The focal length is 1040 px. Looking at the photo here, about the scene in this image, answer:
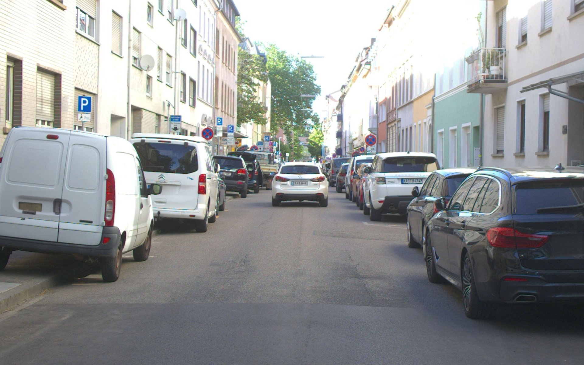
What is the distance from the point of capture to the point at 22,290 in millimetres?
11296

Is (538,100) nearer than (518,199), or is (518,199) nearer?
(518,199)

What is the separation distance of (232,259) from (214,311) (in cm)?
522

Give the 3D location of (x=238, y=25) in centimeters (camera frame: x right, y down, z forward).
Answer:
(-390, -1147, 7844)

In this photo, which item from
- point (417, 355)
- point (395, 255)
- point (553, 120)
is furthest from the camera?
point (553, 120)

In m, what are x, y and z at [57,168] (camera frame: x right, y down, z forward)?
(-2.73, -0.11, 12.27)

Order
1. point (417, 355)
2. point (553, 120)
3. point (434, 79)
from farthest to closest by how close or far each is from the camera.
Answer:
point (434, 79) → point (553, 120) → point (417, 355)

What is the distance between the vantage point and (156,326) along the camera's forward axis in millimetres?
9458

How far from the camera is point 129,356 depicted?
26.6 feet

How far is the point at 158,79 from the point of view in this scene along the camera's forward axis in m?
42.1

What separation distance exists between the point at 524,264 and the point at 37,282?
5.72 meters

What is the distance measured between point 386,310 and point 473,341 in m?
1.72

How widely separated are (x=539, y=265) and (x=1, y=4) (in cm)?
1347

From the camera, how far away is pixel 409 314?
34.2 ft

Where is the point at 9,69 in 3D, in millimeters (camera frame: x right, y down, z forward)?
(-5417, -2101, 20150)

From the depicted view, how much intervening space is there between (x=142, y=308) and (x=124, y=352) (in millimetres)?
2336

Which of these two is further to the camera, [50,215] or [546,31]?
[546,31]

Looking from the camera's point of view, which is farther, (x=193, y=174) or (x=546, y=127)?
(x=546, y=127)

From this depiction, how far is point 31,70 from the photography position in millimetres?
21799

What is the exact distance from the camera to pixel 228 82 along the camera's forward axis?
72829 mm

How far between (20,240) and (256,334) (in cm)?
432

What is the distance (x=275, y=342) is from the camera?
883 centimetres

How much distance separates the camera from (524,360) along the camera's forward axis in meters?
8.45
